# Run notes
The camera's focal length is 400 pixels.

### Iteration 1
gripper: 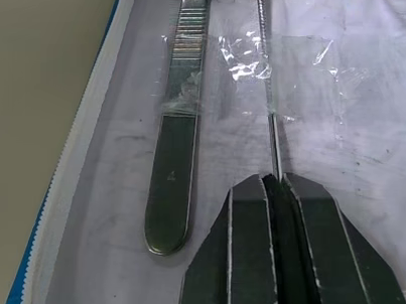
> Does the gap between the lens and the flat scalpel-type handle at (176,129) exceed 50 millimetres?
Yes.
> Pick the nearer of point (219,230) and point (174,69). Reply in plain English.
Point (219,230), I think.
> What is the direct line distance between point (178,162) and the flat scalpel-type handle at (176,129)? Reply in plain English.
I get 11 millimetres.
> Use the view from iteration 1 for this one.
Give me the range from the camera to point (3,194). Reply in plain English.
116 millimetres, roughly.

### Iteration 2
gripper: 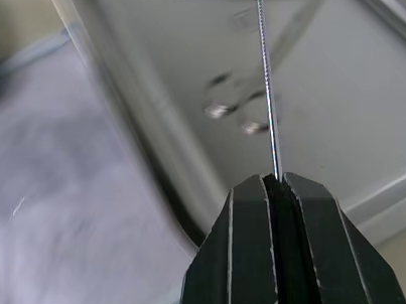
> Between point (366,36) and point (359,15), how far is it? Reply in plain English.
Estimated: 21 millimetres.

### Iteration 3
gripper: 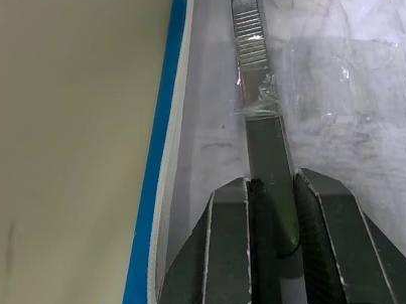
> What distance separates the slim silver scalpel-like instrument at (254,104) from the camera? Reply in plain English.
That's 116 millimetres.

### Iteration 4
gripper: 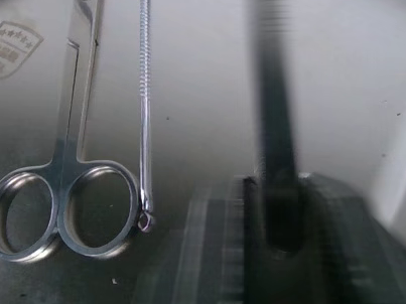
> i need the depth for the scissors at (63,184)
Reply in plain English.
Close to 125 millimetres.
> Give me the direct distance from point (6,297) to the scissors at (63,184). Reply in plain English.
Close to 35 millimetres.
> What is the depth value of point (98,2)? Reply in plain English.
Close to 149 millimetres.
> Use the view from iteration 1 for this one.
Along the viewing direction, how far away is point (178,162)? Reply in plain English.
The depth is 109 millimetres.
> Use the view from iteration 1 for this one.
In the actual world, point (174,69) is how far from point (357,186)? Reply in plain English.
~66 millimetres
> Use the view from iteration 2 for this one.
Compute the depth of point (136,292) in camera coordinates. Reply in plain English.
Its depth is about 159 millimetres.
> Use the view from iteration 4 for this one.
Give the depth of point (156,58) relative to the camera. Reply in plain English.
Point (156,58) sits about 135 millimetres away.
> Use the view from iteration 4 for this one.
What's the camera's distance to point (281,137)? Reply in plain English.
The depth is 110 millimetres.
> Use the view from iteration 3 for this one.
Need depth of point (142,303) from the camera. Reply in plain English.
88 millimetres from the camera.
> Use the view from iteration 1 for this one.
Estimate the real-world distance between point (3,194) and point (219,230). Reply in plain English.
approx 72 millimetres
